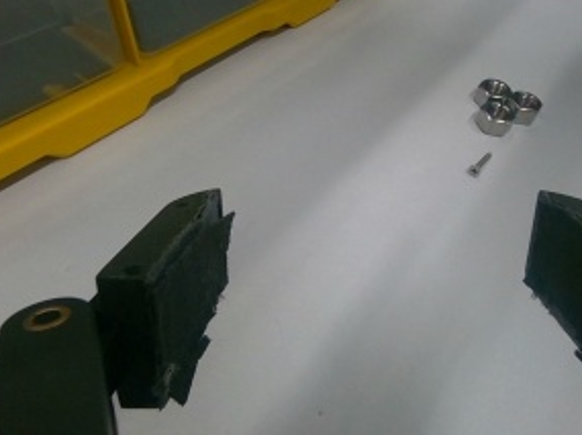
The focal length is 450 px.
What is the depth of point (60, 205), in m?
0.220
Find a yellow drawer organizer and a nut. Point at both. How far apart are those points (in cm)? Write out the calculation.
Yellow drawer organizer: at (58, 31), depth ≈ 21.3 cm
Nut: at (493, 119), depth ≈ 27.8 cm
Offset across the image ≈ 23.5 cm
Depth offset = 27.8 − 21.3 = 6.5 cm
Straight-line distance = √(offset across the image² + depth offset²) = √(23.5² + 6.5²) = 24.4 cm
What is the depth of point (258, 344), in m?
0.183
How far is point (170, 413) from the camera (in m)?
0.163
